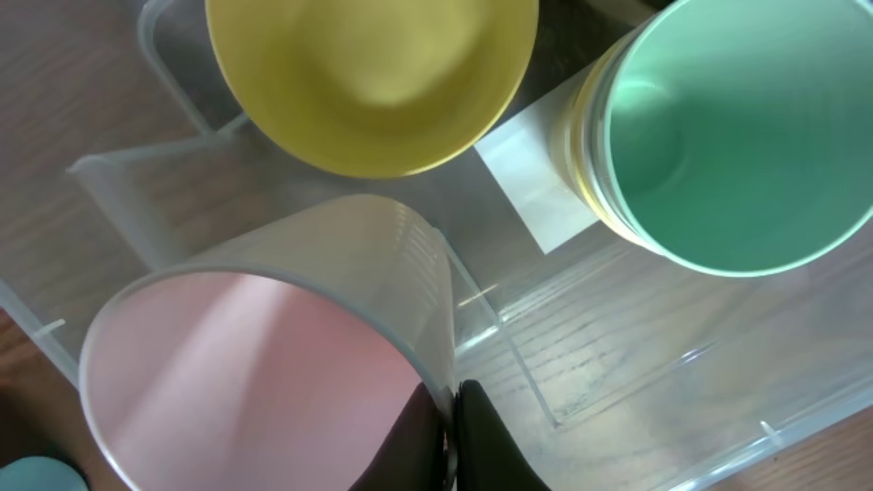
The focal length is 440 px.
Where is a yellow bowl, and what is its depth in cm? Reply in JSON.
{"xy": [374, 82], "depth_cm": 20.8}
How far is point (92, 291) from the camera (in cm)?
25.9
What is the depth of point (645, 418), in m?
0.268
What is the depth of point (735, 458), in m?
0.273
